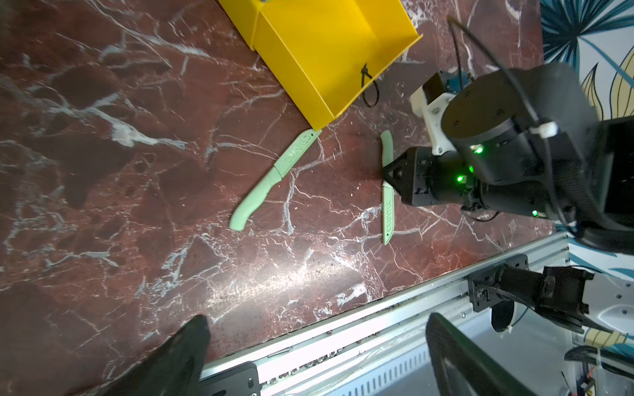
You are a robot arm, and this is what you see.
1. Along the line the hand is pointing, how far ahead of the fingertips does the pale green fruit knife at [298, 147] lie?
0.234 metres
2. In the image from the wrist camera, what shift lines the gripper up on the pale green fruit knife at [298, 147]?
left by 0.024 metres / up by 0.009 metres
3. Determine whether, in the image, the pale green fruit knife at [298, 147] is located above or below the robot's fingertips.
above
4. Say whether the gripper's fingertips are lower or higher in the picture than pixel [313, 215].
lower
